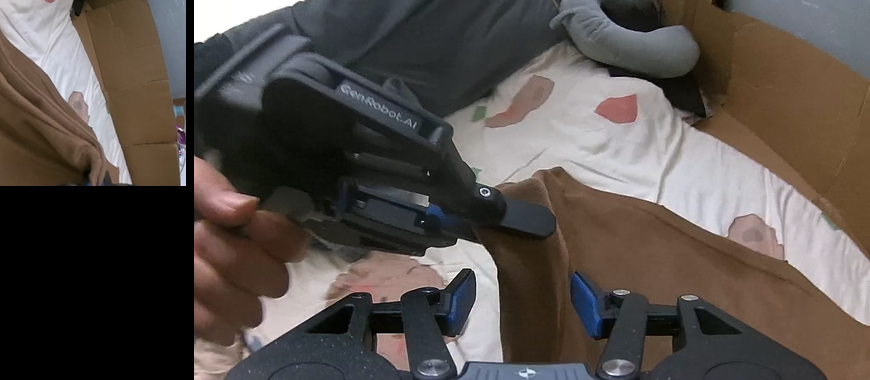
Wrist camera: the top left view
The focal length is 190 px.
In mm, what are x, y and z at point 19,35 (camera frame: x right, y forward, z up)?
(-134, 327, 110)

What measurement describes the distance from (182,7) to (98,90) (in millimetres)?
376

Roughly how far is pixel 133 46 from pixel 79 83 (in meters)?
0.235

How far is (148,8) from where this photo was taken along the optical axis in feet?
1.776

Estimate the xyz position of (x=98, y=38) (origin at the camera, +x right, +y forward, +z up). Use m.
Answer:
(0.019, 0.637, 0.185)

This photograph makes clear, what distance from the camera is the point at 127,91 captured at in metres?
0.624

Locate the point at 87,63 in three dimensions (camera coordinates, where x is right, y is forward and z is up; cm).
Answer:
(-1.5, 52.9, 8.3)

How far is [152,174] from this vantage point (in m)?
0.628

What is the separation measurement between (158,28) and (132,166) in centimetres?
49.0

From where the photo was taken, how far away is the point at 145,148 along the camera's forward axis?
62.6 centimetres

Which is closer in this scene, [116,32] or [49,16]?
[49,16]

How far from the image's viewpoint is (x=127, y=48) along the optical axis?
602 mm

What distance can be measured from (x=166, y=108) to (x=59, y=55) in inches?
14.34

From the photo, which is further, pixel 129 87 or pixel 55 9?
pixel 129 87

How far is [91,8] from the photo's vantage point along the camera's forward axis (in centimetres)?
63.0

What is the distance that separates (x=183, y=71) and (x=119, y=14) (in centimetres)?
27.5

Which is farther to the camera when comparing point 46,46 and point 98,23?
point 98,23

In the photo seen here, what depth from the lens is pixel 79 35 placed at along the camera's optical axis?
552mm

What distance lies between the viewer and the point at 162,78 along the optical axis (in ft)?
1.867

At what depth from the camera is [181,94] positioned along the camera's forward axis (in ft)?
1.998

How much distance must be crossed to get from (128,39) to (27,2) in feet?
1.163
